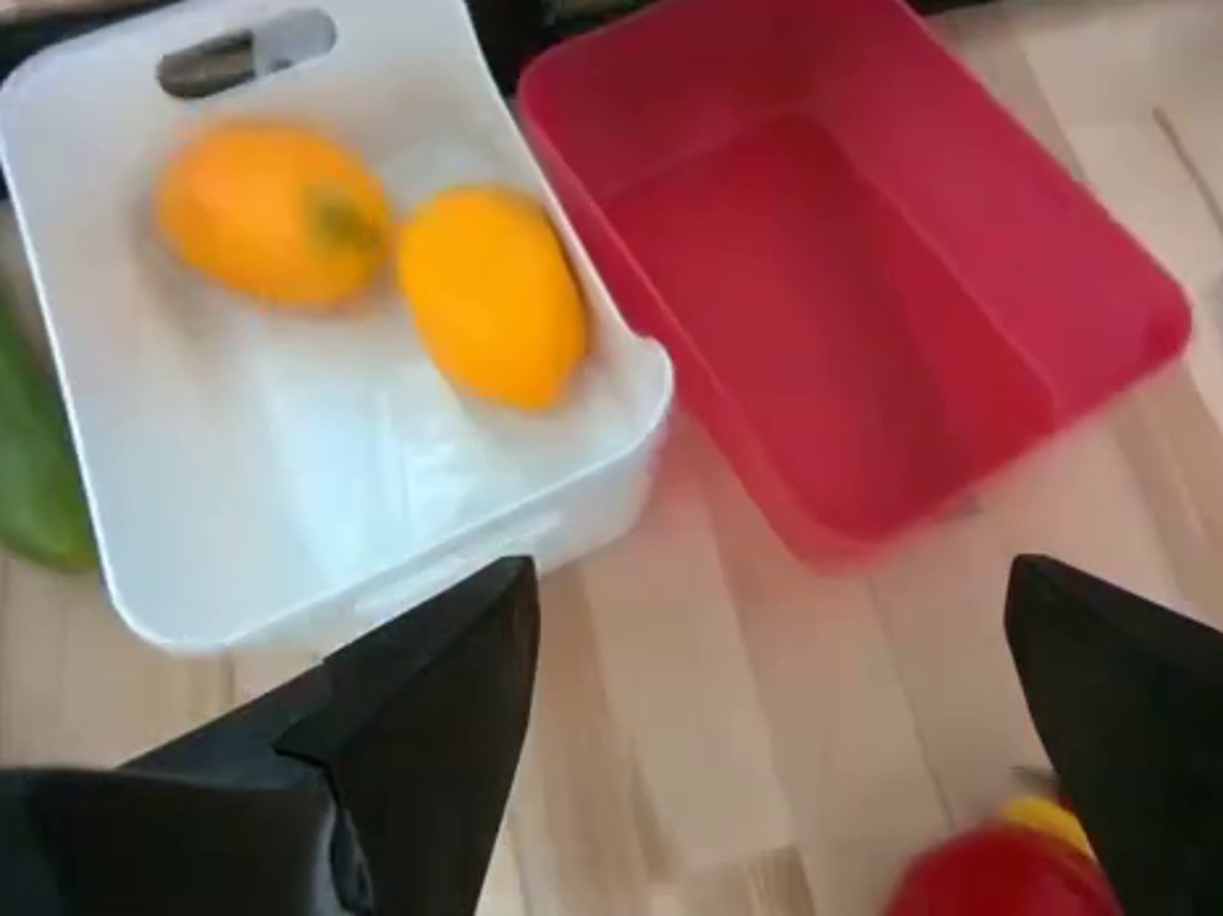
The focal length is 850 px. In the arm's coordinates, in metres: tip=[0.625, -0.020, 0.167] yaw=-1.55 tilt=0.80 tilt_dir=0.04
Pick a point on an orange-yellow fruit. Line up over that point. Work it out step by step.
Orange-yellow fruit: pixel (271, 198)
Spot straight below the gripper: (744, 747)
Error right in the image ≈ -0.148 m
Error up in the image ≈ 0.160 m
Image right, in the arm's axes = (cos(yaw), sin(yaw)) = (cos(-1.55), sin(-1.55)) = (0.021, -1.000)
Image up, in the arm's axes = (-sin(yaw), cos(yaw)) = (1.000, 0.021)
Move = error right · image right + error up · image up = -0.148 · (0.021, -1.000) + 0.160 · (1.000, 0.021) = (0.157, 0.151) m
Goal = tip + move = (0.625, -0.020) + (0.157, 0.151) = (0.782, 0.131) m
Length of the move = √(0.157² + 0.151²) = 0.218 m
Lined up before the move (within 0.02 m)? 0.218 ≥ 0.02, so no
